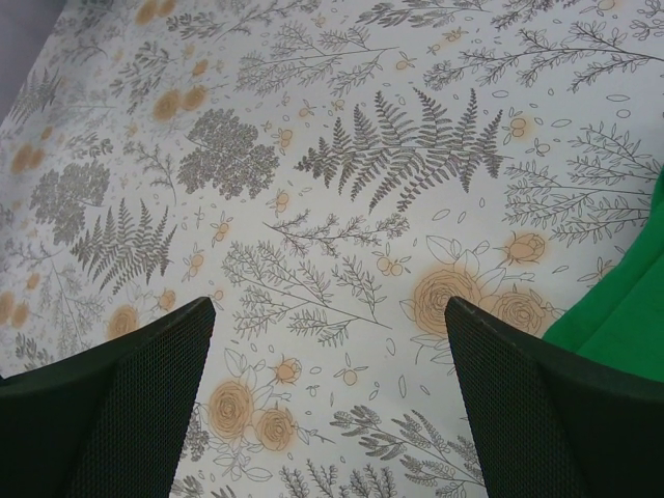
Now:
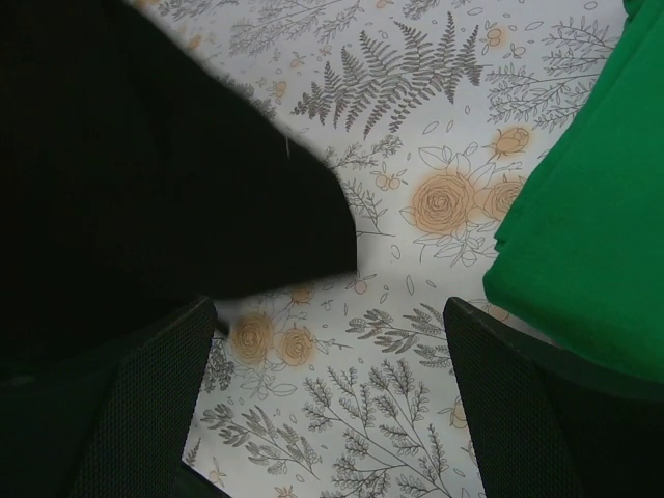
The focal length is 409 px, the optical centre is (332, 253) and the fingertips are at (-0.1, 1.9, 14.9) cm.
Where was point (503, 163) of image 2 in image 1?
[515, 271]
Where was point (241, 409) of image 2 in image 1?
[211, 486]
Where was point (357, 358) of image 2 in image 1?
[339, 456]
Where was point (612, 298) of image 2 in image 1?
out of view
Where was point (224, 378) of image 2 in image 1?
[197, 448]
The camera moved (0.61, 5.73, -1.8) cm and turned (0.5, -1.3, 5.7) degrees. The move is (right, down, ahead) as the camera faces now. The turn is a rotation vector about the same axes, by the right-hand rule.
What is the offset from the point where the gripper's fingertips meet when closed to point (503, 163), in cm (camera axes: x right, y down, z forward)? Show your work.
In image 1: (515, 271)
Lens distortion: small
Corrected for the turn = (515, 271) rotated by (-0.5, 1.3, -5.7) degrees = (527, 256)
Disparity in y = 256 - 163 = 93 px
Pixels from centre = 256 - 253 = 3 px
Depth = (focal length * move down - pixels from centre * move ahead) / disparity = (409 * 5.73 - 3 * (-1.8)) / 93 = (2343.57 - (-5.4)) / 93 = 2348.97 / 93 = 25.3 cm
Right of the camera = (x - centre x) * depth / focal length = (503 - 332) * 25.3 / 409 = 10.6 cm
Down from the camera = (y - centre y) * depth / focal length = (163 - 253) * 25.3 / 409 = -5.6 cm
Offset = (right, down, depth) - fingertips = (10.6, -5.6, 25.3) - (-0.1, 1.9, 14.9) = (10.7, -7.5, 10.4) cm
Is that point where the fingertips would close? no
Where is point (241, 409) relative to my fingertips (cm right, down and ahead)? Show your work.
In image 1: (211, 486)
Lens distortion: small
Corrected for the turn = (211, 486) rotated by (-0.5, 1.3, -5.7) degrees = (244, 500)
Disparity in y = 500 - 409 = 91 px
Pixels from centre = 500 - 253 = 247 px
Depth = (focal length * move down - pixels from centre * move ahead) / disparity = (409 * 5.73 - 247 * (-1.8)) / 91 = (2343.57 - (-444.6)) / 91 = 2788.17 / 91 = 30.6 cm
Right of the camera = (x - centre x) * depth / focal length = (241 - 332) * 30.6 / 409 = -6.8 cm
Down from the camera = (y - centre y) * depth / focal length = (409 - 253) * 30.6 / 409 = 11.7 cm
Offset = (right, down, depth) - fingertips = (-6.8, 11.7, 30.6) - (-0.1, 1.9, 14.9) = (-6.7, 9.8, 15.7) cm
Is that point where the fingertips would close? no
